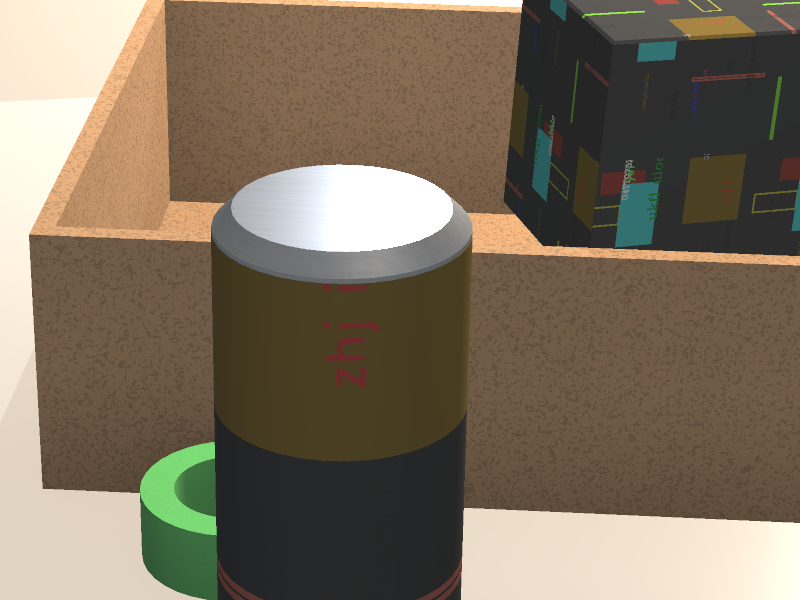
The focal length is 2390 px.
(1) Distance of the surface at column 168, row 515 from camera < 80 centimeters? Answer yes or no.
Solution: yes
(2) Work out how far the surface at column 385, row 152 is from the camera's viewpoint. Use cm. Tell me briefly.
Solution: The depth is 80.7 centimeters.
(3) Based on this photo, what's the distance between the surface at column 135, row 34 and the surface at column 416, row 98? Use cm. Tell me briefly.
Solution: Just about 10.0 centimeters.
